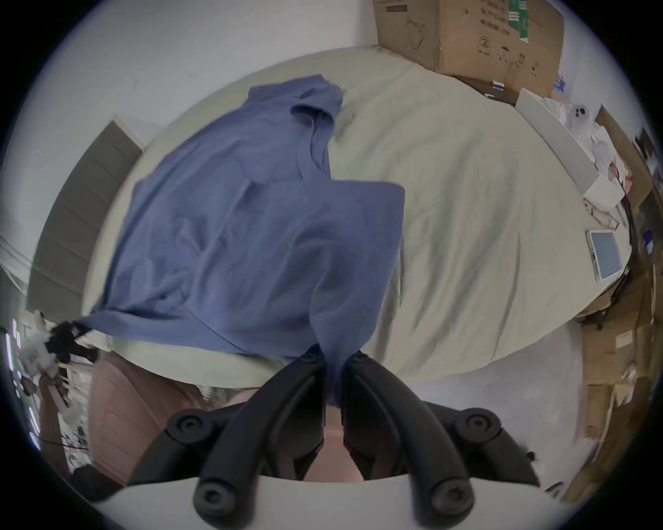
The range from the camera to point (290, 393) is six centimetres.
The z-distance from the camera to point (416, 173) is nineteen centimetres.
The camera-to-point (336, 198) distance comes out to nineteen centimetres.
